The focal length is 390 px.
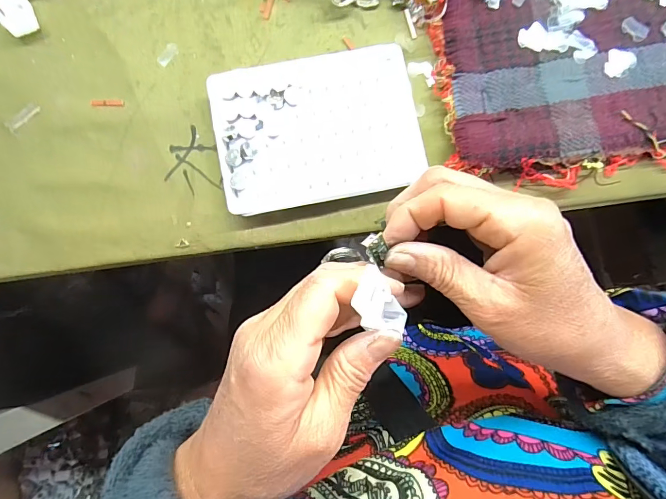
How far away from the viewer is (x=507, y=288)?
0.176m

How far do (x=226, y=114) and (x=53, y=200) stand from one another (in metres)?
0.130

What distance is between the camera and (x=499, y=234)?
16.9cm

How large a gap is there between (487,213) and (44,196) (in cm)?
27.6

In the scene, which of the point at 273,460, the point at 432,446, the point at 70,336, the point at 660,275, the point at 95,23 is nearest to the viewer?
the point at 273,460

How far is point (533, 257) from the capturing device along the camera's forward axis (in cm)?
16.5

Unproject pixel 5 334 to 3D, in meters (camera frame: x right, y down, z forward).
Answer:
(-0.611, 0.159, 0.720)

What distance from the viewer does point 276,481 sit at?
16.6cm

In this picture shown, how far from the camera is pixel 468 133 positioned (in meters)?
0.248

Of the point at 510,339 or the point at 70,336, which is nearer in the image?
the point at 510,339

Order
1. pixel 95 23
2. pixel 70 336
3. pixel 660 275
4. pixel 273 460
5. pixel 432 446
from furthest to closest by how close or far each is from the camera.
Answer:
pixel 660 275 > pixel 70 336 > pixel 95 23 > pixel 432 446 > pixel 273 460

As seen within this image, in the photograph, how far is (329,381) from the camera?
17.1 cm

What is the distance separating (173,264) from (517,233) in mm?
849

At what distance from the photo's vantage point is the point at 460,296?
18.4 cm

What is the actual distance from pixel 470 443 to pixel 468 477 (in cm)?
2.6

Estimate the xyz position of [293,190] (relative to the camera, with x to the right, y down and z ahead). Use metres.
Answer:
(-0.026, -0.039, 0.252)

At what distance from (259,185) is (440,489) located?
20.3 cm

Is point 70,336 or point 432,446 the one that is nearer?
point 432,446

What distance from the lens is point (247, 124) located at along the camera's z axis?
250 millimetres

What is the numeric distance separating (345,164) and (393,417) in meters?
0.185

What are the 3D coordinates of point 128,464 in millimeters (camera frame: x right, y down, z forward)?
(-104, 109, 196)

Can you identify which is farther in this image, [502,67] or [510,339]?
[502,67]

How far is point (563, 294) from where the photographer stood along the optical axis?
16.7 centimetres
